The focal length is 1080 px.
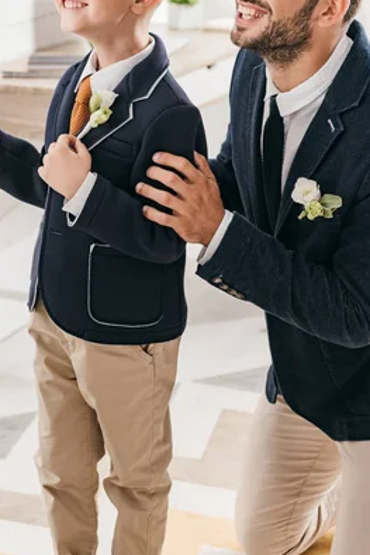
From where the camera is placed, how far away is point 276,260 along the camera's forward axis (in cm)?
159

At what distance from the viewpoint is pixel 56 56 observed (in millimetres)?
2789

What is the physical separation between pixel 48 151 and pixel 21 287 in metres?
1.67

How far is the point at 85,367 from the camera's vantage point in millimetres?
1663

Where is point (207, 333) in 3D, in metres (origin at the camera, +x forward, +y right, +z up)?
(3.21, 0.07, -0.17)

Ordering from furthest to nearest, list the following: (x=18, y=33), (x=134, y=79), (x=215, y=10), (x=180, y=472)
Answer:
(x=215, y=10) → (x=18, y=33) → (x=180, y=472) → (x=134, y=79)

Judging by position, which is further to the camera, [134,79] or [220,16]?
[220,16]

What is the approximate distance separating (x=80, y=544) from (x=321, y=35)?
0.92 meters

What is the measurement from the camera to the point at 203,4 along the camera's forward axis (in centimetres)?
362

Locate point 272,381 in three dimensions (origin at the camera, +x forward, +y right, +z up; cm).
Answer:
(192, 15, -18)

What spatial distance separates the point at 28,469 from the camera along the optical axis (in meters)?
2.40

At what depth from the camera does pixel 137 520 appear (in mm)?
1774

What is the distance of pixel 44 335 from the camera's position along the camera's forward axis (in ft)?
5.66

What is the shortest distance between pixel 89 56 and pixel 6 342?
157cm

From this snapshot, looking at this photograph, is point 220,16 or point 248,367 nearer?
point 248,367

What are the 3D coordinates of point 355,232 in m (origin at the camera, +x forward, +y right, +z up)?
(1.61, 0.25, 0.07)

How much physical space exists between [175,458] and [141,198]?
101 cm

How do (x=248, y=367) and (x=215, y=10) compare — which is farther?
(x=215, y=10)

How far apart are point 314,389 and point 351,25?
0.58 meters

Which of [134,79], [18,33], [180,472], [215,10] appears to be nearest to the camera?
[134,79]

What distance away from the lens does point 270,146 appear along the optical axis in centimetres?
170

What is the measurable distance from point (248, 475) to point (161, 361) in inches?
16.5

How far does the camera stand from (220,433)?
2.58 meters
